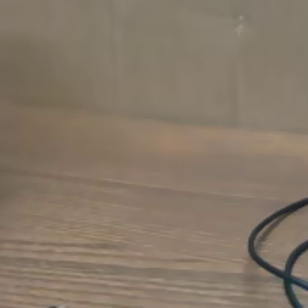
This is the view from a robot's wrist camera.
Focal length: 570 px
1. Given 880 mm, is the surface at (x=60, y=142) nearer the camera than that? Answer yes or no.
Yes.
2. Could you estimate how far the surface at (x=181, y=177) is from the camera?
Approx. 547 mm.
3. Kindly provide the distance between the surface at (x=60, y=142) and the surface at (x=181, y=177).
Approx. 158 mm.
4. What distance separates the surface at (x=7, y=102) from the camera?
Approx. 762 mm.
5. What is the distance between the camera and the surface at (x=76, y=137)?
Approx. 649 mm.
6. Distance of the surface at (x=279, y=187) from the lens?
Approx. 517 mm.
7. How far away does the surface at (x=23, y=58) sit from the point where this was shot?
Approx. 730 mm.
